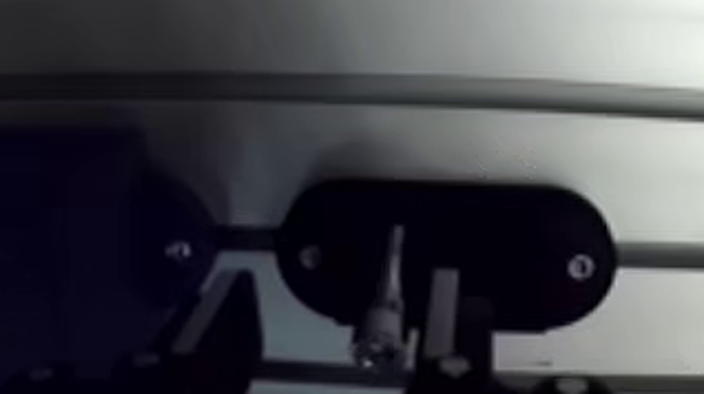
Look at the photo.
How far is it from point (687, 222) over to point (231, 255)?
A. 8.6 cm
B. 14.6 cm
B.
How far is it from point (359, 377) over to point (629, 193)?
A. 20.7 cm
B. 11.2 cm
B.
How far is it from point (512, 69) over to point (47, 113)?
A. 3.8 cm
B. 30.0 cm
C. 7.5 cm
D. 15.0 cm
D.
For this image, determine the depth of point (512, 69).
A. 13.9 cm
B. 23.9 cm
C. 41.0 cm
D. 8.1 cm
B.
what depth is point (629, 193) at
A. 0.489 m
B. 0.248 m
B.
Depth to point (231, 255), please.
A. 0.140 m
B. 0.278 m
B.
